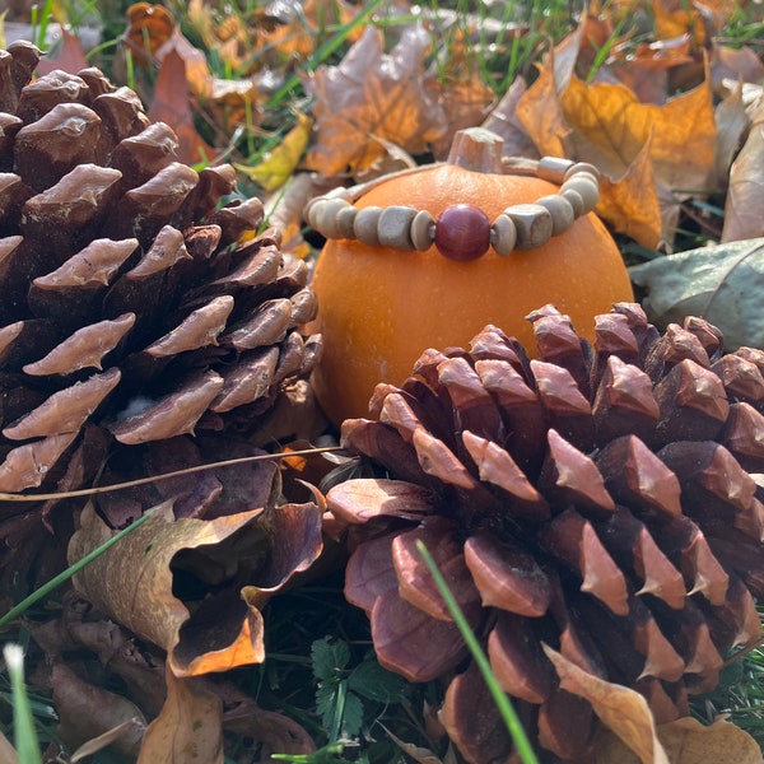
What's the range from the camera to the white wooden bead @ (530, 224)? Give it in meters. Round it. Roughly 0.32 m
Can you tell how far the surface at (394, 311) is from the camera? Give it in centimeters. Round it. Roughly 33 cm
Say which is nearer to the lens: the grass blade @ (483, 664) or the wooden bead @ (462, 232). The grass blade
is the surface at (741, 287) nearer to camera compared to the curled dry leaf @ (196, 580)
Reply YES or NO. NO
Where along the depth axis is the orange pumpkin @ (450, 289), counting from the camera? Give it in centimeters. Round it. Roughly 33 cm
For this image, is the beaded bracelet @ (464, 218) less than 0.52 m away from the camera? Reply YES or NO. YES
